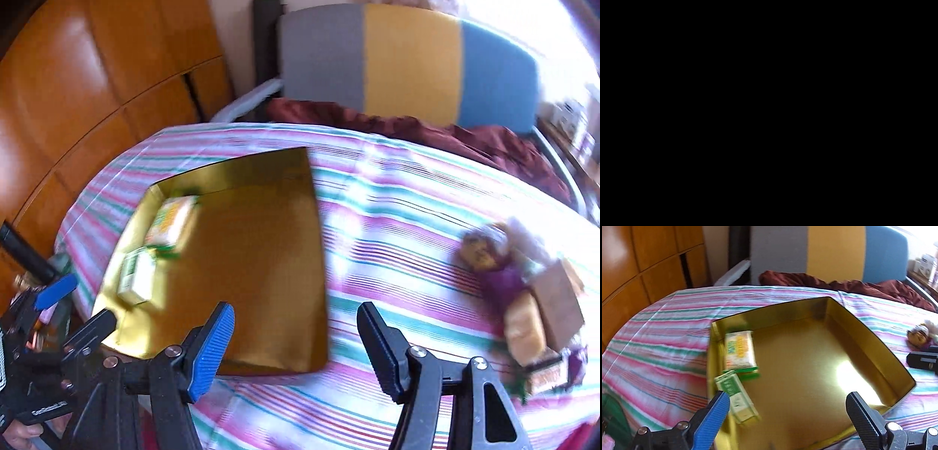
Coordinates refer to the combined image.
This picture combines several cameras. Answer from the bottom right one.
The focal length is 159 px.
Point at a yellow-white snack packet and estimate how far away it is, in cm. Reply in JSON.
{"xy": [739, 350], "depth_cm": 27.5}
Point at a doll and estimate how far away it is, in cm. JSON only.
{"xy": [917, 334], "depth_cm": 29.8}
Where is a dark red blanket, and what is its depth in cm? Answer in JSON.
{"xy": [853, 286], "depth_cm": 51.3}
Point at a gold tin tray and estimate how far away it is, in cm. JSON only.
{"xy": [871, 348], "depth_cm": 27.0}
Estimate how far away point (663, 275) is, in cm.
67.5
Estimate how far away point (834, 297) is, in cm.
46.4
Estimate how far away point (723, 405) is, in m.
0.10
